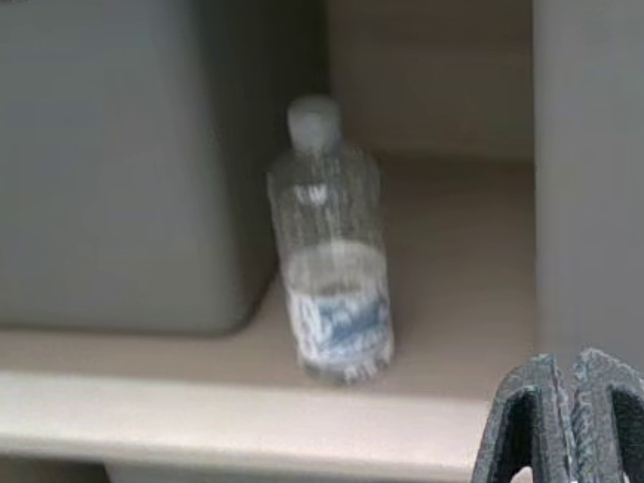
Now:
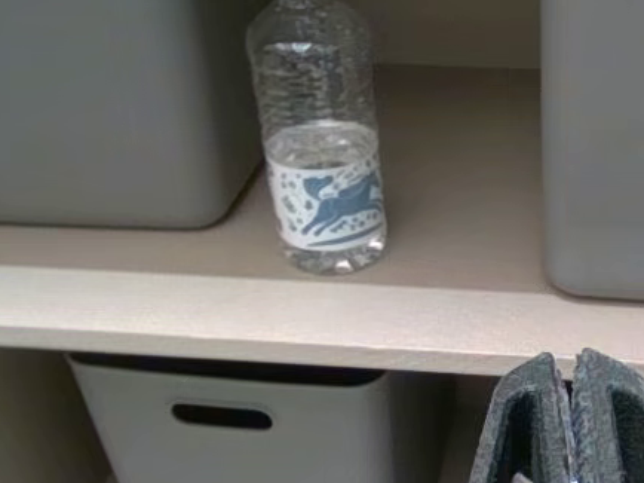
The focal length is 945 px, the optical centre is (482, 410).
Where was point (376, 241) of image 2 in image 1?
[384, 352]
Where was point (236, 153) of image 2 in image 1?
[253, 266]
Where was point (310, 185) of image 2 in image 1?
[325, 311]
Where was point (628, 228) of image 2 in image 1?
[614, 353]
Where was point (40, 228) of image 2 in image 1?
[73, 333]
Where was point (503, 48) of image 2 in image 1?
[502, 139]
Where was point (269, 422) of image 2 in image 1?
out of view
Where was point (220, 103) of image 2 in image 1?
[240, 225]
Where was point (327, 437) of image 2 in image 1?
out of view
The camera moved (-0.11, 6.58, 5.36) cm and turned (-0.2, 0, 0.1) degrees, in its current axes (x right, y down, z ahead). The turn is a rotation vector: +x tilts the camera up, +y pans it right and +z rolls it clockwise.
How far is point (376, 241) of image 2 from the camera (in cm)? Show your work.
Same point in image 1: (384, 352)
Lens distortion: small
Without the rotation = (384, 352) rotated by (0.2, 0, -0.1) degrees = (384, 349)
Shift in y = 349 - 241 = 108 px
Pixels from centre = 349 - 410 = -61 px
Depth = (focal length * move down - pixels from centre * move ahead) / shift = (945 * 6.58 - (-61) * 5.36) / 108 = (6218.1 - (-326.96)) / 108 = 6545.06 / 108 = 60.6 cm
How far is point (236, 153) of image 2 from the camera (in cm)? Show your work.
Same point in image 1: (253, 266)
Lens distortion: small
Without the rotation = (253, 266) rotated by (0.2, 0, -0.1) degrees = (253, 263)
Shift in y = 263 - 153 = 110 px
Pixels from centre = 263 - 410 = -147 px
Depth = (focal length * move down - pixels from centre * move ahead) / shift = (945 * 6.58 - (-147) * 5.36) / 110 = (6218.1 - (-787.92)) / 110 = 7006.02 / 110 = 63.7 cm
